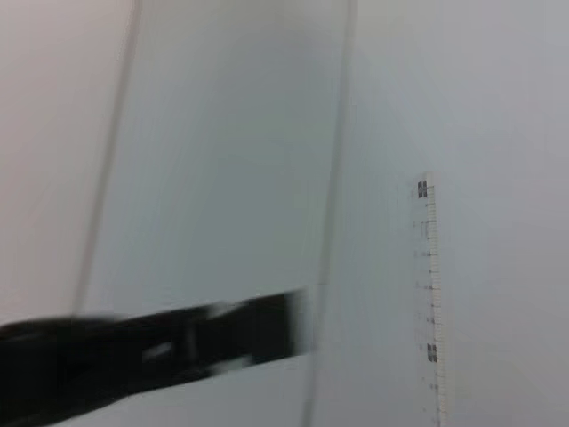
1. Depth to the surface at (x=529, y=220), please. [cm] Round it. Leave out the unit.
44
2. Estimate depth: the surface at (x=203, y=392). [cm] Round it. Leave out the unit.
58
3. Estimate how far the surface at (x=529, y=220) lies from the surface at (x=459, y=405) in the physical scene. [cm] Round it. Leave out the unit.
16
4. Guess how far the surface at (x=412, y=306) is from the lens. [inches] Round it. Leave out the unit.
19
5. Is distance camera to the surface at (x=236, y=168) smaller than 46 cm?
no
